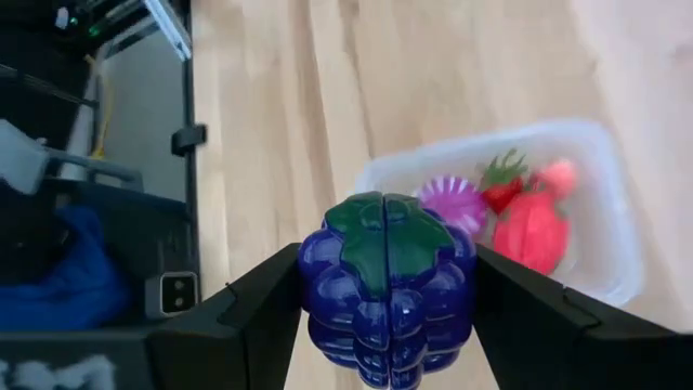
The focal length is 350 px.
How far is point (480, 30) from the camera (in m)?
0.310
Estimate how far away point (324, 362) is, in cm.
32.1
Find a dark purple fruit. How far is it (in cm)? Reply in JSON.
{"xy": [387, 287], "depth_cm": 7.7}
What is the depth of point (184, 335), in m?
0.043
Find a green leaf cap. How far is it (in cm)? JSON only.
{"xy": [386, 238], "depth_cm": 8.3}
